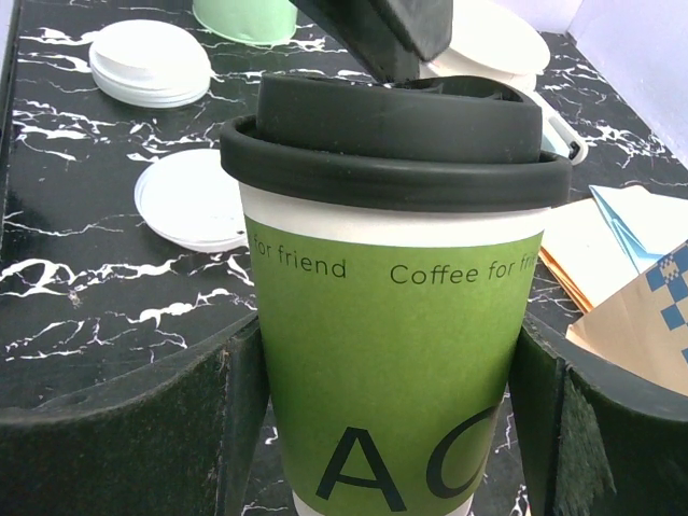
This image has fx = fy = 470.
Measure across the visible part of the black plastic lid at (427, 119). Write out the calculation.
Physical span ~ 6.2 cm
Opposite edges: (256, 118), (542, 120)
Span in pixels = sqrt((542 - 256)**2 + (120 - 118)**2) = 286 px
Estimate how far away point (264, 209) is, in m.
0.097
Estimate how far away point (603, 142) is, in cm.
58.3
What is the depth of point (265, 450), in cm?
25.3
